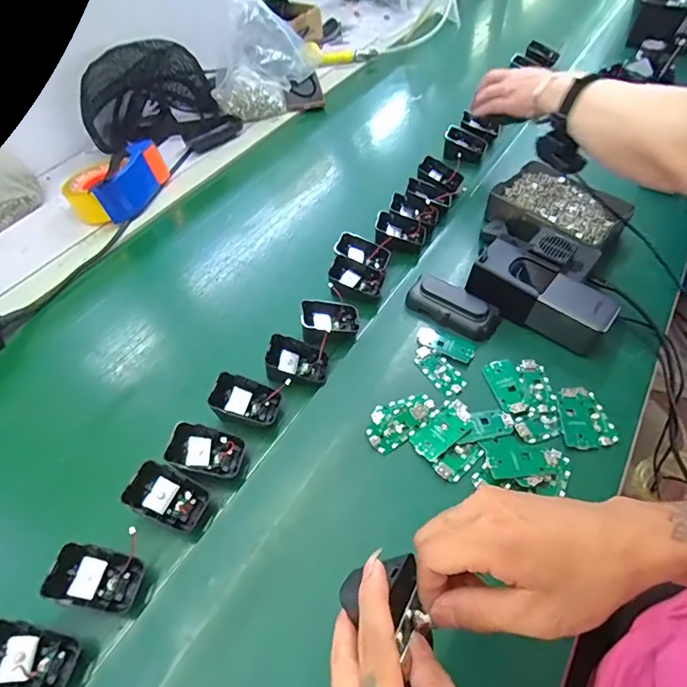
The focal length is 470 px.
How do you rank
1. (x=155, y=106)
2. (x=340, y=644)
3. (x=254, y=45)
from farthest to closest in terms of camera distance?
(x=155, y=106), (x=254, y=45), (x=340, y=644)

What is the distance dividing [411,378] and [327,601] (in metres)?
0.231

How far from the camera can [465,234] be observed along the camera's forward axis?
0.685m

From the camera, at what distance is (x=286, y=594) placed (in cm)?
38.7

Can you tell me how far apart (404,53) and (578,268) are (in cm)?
79.5

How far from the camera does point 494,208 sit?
0.653 metres

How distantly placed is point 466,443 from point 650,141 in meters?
0.354

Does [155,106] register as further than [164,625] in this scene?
Yes

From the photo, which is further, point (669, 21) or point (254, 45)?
point (669, 21)

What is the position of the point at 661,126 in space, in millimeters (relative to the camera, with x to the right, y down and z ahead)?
(316, -216, 465)

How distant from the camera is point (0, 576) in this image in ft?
1.785

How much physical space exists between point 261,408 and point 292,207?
1.217 feet

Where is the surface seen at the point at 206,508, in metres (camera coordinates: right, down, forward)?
(-0.129, 0.155, 0.441)

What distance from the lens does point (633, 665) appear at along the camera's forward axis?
41.5 centimetres

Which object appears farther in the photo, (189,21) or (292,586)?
(189,21)

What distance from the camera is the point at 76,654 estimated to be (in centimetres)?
36.2

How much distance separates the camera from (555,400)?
48.4 centimetres

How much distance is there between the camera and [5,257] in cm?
70.4

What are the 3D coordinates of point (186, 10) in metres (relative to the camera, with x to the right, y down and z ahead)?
(-0.365, -0.770, 1.086)

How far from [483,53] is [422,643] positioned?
5.641 ft

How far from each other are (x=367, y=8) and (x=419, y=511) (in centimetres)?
136.5

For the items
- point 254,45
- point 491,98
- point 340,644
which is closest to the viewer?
point 340,644

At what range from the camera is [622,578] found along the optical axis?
238 millimetres
